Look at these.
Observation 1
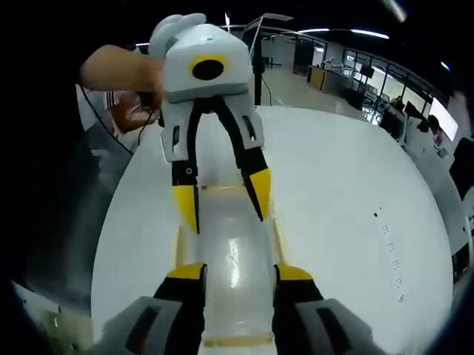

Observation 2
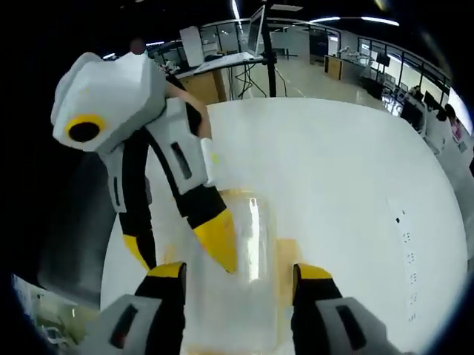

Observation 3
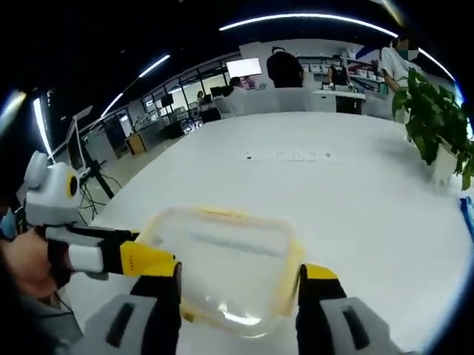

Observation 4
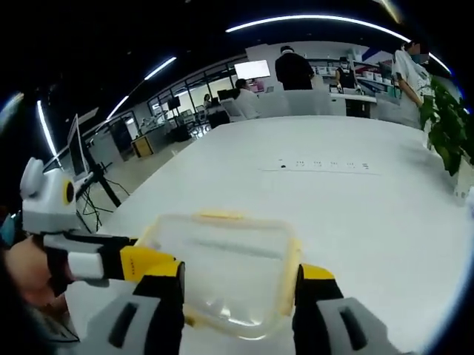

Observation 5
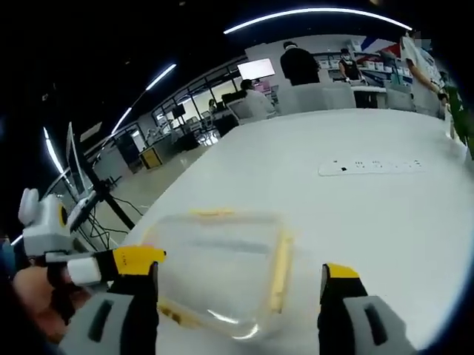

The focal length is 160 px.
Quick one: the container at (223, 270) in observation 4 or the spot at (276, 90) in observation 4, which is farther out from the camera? The spot at (276, 90) in observation 4.
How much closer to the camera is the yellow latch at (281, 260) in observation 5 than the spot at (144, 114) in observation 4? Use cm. 481.3 cm.
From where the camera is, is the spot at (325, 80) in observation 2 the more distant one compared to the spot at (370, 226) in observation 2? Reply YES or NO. YES.
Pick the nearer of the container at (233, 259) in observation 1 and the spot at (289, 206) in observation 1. The container at (233, 259) in observation 1.
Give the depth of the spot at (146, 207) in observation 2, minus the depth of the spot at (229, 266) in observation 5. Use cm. -5.5 cm.
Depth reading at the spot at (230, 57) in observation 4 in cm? 386.0 cm.
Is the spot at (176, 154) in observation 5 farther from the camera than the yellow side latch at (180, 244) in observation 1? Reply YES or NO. YES.
